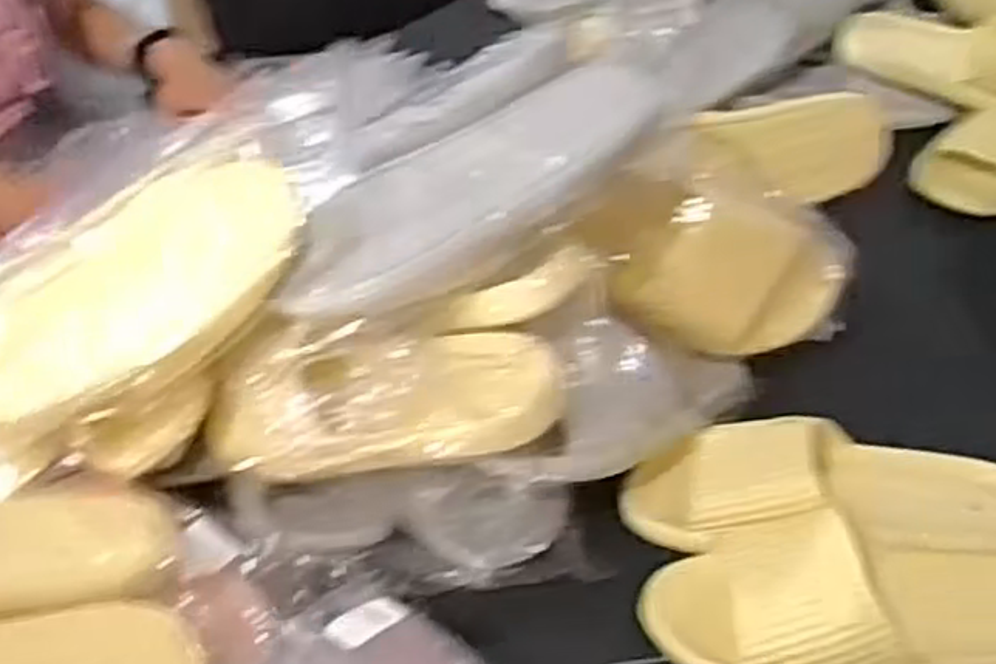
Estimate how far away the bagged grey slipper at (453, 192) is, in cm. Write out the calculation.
Opposite edges: (278, 307), (673, 106)
Physical size across the view ≈ 26.7 cm
Apparent size = sqrt((673 - 278)^2 + (307 - 106)^2) = 443 px
Focal length ≈ 1060 px
Depth = focal length * physical size / apparent size = 1060 * 26.7 / 443 = 63.9 cm
